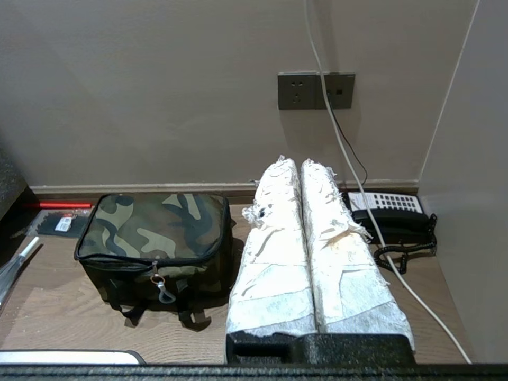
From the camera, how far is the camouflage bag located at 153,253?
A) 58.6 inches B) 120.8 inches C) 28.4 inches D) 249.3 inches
C)
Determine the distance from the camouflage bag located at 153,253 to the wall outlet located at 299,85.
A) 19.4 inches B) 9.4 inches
A)
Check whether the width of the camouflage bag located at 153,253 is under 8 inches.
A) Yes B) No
B)
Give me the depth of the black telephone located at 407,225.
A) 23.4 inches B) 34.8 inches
B)
